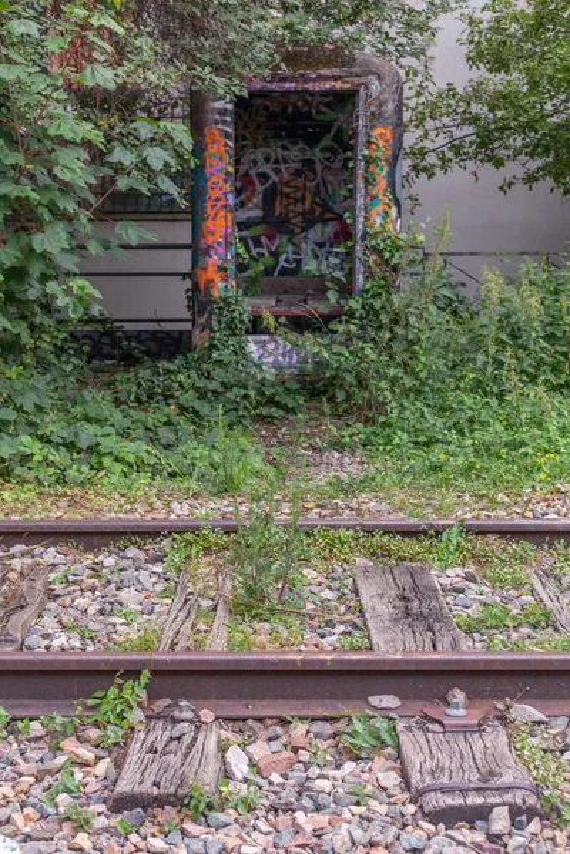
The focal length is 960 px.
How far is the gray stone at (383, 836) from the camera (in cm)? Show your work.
Edges: (371, 833), (397, 838)
True size: about 8.1 cm
Size in the image = sqrt((397 - 371)^2 + (838 - 833)^2) = 26 px
Depth = focal length * true size / size in the image = 960 * 8.1 / 26 = 299.1 cm
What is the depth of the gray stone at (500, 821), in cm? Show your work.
Edges: (499, 806), (499, 837)
True size: about 9.7 cm
Size in the image = 837 - 806 = 31 px
Depth = focal length * true size / size in the image = 960 * 9.7 / 31 = 300.4 cm
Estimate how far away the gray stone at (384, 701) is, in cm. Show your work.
Edges: (367, 702), (401, 702)
True size: about 13.4 cm
Size in the image = 401 - 367 = 34 px
Depth = focal length * true size / size in the image = 960 * 13.4 / 34 = 378.4 cm
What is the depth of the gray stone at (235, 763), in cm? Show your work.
Edges: (235, 744), (239, 782)
True size: about 13.3 cm
Size in the image = sqrt((239 - 235)^2 + (782 - 744)^2) = 38 px
Depth = focal length * true size / size in the image = 960 * 13.3 / 38 = 336.0 cm
